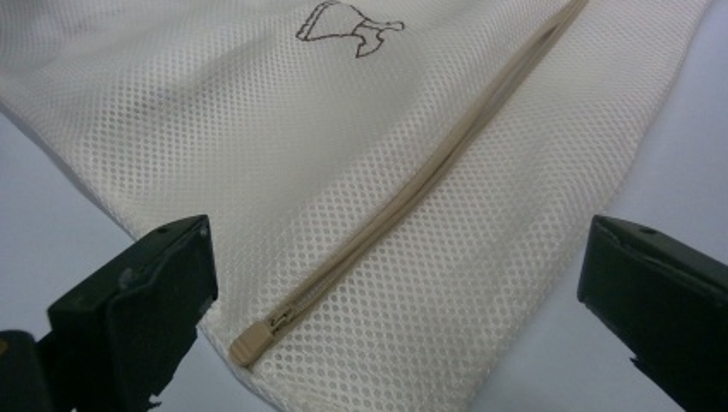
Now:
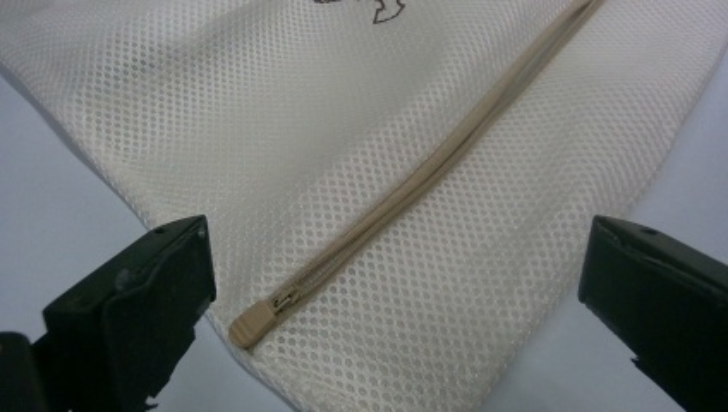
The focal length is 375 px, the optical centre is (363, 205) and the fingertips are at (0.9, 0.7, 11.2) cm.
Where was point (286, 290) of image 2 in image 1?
[282, 310]
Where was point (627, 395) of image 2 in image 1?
[608, 394]
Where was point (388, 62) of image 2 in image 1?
[371, 93]
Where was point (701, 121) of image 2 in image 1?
[663, 131]
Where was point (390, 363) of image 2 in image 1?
[381, 373]
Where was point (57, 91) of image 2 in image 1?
[66, 136]
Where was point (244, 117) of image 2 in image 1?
[239, 150]
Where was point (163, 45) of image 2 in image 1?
[163, 88]
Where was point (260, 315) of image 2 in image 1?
[257, 334]
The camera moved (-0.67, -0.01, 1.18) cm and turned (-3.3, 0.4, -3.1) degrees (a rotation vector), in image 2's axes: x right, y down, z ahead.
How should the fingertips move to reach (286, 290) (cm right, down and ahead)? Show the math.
Same point in image 1: (282, 310)
Lens distortion: small
Without the rotation = (282, 310) rotated by (3.3, -0.4, 3.1) degrees = (275, 283)
Disparity in x = 275 − 286 = -11 px
Pixels from centre = 275 − 363 = -88 px
Depth = (focal length × move right − pixels from centre × move ahead) ÷ disparity = (375 × (-0.67) − (-88) × 1.18) ÷ (-11) = (-251.25 − (-103.84)) ÷ (-11) = -147.41 ÷ (-11) = 13.4 cm
Right of the camera = (x − centre x) × depth ÷ focal length = (286 − 363) × 13.4 ÷ 375 = -2.8 cm
Down from the camera = (y − centre y) × depth ÷ focal length = (290 − 205) × 13.4 ÷ 375 = 3.0 cm
From the fingertips = (right, down, depth) − fingertips = (-2.8, 3.0, 13.4) − (0.9, 0.7, 11.2) = (-3.7, 2.3, 2.2) cm
If I closed now, would that point be between the fingertips? no
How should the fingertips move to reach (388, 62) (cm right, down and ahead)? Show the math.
Same point in image 1: (371, 93)
Lens distortion: small
Without the rotation = (371, 93) rotated by (3.3, -0.4, 3.1) degrees = (375, 70)
Disparity in x = 375 − 388 = -13 px
Pixels from centre = 375 − 363 = 12 px
Depth = (focal length × move right − pixels from centre × move ahead) ÷ disparity = (375 × (-0.67) − 12 × 1.18) ÷ (-13) = (-251.25 − 14.16) ÷ (-13) = -265.41 ÷ (-13) = 20.4 cm
Right of the camera = (x − centre x) × depth ÷ focal length = (388 − 363) × 20.4 ÷ 375 = 1.4 cm
Down from the camera = (y − centre y) × depth ÷ focal length = (62 − 205) × 20.4 ÷ 375 = -7.8 cm
From the fingertips = (right, down, depth) − fingertips = (1.4, -7.8, 20.4) − (0.9, 0.7, 11.2) = (0.5, -8.5, 9.2) cm
If I closed now, would that point be between the fingertips? no
